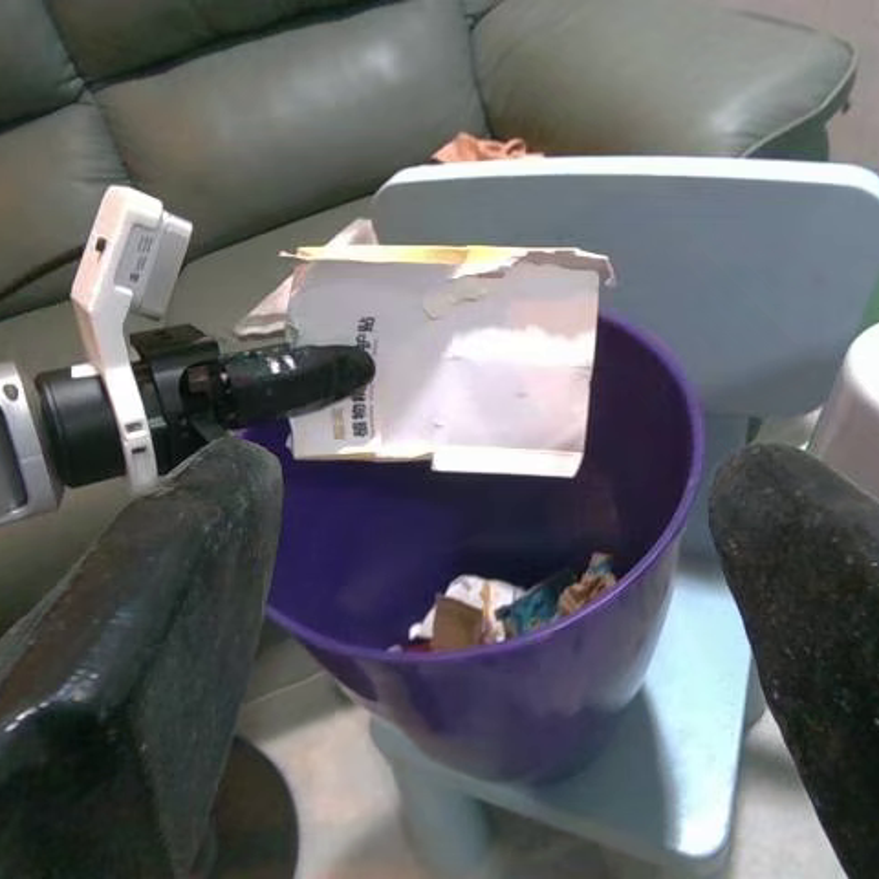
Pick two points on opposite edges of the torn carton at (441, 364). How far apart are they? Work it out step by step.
Physical size ≈ 11.2 cm
Opposite edges: (434, 469), (450, 248)
Size in pixels = √((450 − 434)² + (469 − 248)²) = 222 px
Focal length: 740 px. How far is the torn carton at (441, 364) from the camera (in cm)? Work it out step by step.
Distance from the camera = focal length × physical size ÷ size in pixels = 740 × 11.2 ÷ 222 = 37.3 cm
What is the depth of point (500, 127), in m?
1.030
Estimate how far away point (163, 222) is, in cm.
27.2
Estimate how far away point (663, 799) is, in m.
0.572
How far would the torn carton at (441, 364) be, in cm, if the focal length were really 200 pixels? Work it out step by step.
Distance from the camera = focal length × physical size ÷ size in pixels = 200 × 11.2 ÷ 222 = 10.1 cm
